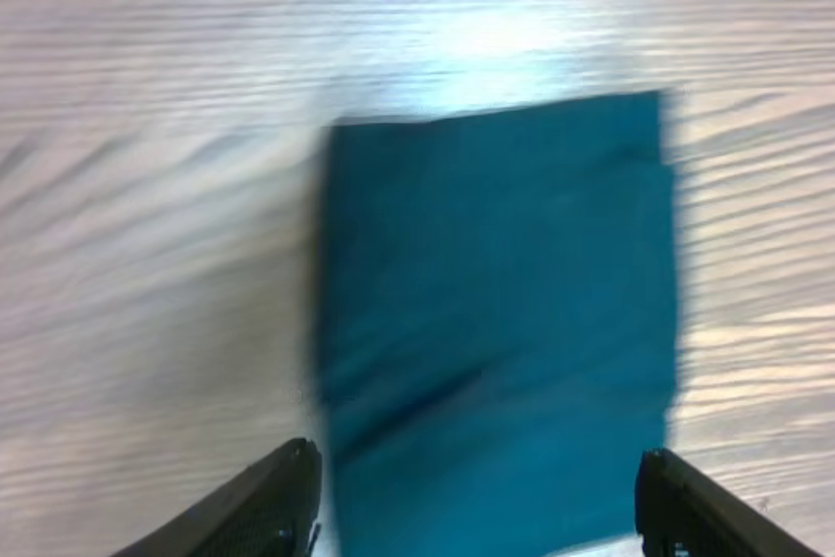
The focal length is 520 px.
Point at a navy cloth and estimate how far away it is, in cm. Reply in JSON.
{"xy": [498, 328], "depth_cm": 23.7}
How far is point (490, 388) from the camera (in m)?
0.240
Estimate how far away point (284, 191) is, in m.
0.226
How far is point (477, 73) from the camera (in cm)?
23.4
